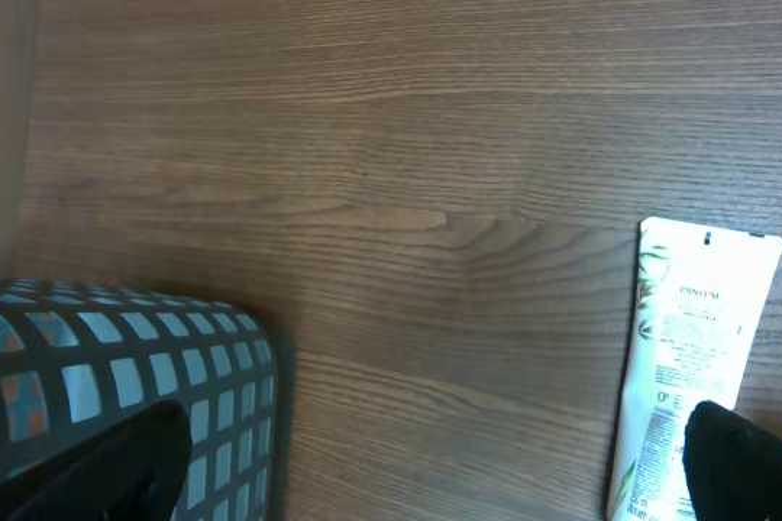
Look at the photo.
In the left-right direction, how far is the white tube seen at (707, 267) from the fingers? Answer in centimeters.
16.5 centimeters right
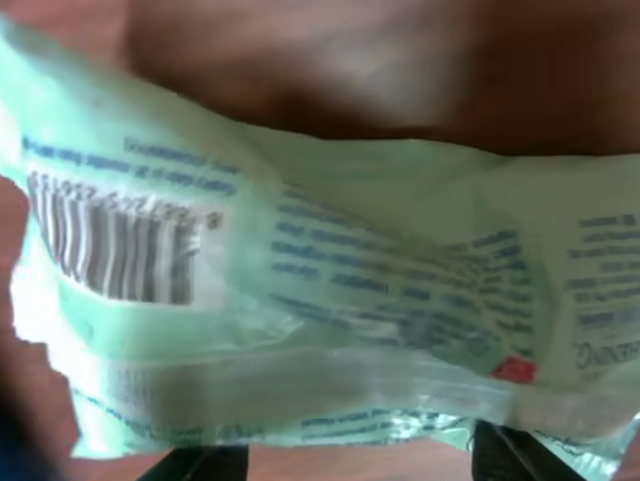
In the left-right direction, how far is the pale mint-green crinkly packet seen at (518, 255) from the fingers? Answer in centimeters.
3.0 centimeters right
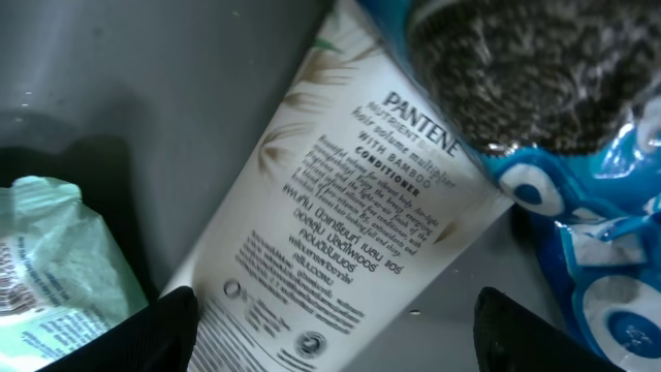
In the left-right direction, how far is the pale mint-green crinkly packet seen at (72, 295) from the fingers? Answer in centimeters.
8.6 centimeters left
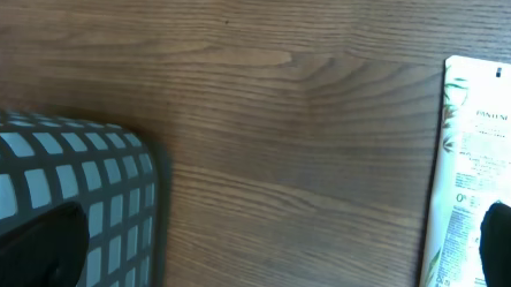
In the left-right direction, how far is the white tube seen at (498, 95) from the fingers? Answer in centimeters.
16.5 centimeters right
